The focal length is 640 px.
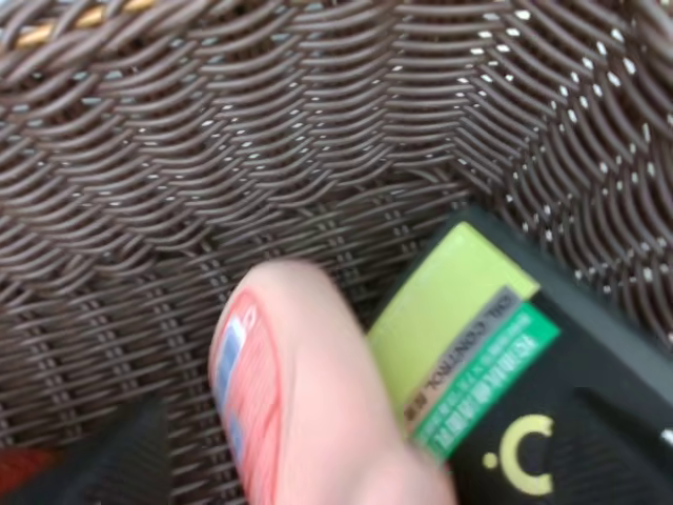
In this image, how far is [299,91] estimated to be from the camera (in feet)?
0.555

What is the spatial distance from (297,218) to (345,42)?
7.3 centimetres

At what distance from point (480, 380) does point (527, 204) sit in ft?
0.233

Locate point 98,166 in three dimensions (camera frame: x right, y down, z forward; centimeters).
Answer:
(-6.6, -2.4, 17.3)

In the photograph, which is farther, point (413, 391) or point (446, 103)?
point (446, 103)

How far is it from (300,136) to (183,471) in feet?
0.373

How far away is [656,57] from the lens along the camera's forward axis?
0.446ft

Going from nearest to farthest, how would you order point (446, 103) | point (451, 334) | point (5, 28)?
point (5, 28)
point (451, 334)
point (446, 103)

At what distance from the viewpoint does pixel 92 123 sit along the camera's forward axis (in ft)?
0.516

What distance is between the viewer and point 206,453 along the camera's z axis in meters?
0.209

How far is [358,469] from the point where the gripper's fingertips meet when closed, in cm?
2.2

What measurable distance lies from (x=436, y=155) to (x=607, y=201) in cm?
6.0

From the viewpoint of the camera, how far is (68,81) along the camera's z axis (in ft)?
0.468

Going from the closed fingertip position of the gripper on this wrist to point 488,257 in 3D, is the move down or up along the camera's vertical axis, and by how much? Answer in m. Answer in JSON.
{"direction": "up", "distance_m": 0.030}

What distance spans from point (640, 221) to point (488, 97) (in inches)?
2.14

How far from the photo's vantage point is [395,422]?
0.508 feet

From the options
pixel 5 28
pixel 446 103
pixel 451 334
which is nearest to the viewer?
pixel 5 28

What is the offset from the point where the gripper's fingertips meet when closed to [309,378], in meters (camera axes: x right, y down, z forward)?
(-0.011, -0.001, 0.027)

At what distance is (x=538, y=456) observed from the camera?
0.133 m

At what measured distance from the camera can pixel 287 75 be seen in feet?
0.534

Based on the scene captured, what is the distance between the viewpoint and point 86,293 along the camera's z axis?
21.7 centimetres

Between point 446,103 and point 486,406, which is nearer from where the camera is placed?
point 486,406

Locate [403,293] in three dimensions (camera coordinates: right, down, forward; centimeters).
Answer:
(1.7, 1.0, 17.4)

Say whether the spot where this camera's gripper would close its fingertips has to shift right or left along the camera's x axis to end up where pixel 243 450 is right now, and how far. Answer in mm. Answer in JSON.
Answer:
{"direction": "left", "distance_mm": 28}

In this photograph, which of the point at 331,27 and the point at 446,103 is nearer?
the point at 331,27

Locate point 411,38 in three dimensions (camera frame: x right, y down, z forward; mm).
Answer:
(18, -56, 166)

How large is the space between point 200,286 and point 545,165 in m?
0.117
